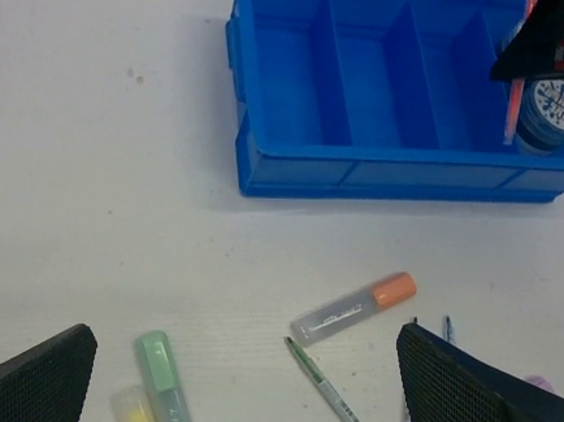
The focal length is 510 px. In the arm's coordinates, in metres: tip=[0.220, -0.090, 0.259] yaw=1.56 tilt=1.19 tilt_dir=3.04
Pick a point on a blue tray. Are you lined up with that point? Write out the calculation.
Blue tray: pixel (368, 99)
Spot straight below the gripper: (182, 419)
Offset right in the picture ≈ 0.167 m
Offset up in the picture ≈ 0.310 m
Picture right, in the arm's axes = (cos(yaw), sin(yaw)) = (cos(1.56), sin(1.56)) = (0.011, 1.000)
Picture up, in the arm's axes = (-sin(yaw), cos(yaw)) = (-1.000, 0.011)
Move = offset right · picture right + offset up · picture up = 0.167 · (0.011, 1.000) + 0.310 · (-1.000, 0.011) = (-0.308, 0.170) m
Goal = tip + move = (0.220, -0.090) + (-0.308, 0.170) = (-0.088, 0.080) m
Length of the move = √((-0.308)² + 0.170²) = 0.352 m
Lined up (within 0.02 m)? 0.352 ≥ 0.02, so no
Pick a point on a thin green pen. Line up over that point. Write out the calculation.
Thin green pen: pixel (335, 403)
Spot straight below the gripper: (182, 419)
Offset right in the picture ≈ 0.121 m
Offset up in the picture ≈ 0.014 m
Picture right, in the arm's axes = (cos(yaw), sin(yaw)) = (cos(1.56), sin(1.56)) = (0.011, 1.000)
Picture up, in the arm's axes = (-sin(yaw), cos(yaw)) = (-1.000, 0.011)
Move = offset right · picture right + offset up · picture up = 0.121 · (0.011, 1.000) + 0.014 · (-1.000, 0.011) = (-0.013, 0.121) m
Goal = tip + move = (0.220, -0.090) + (-0.013, 0.121) = (0.207, 0.031) m
Length of the move = √((-0.013)² + 0.121²) = 0.122 m
Lined up before the move (within 0.02 m)? 0.122 ≥ 0.02, so no
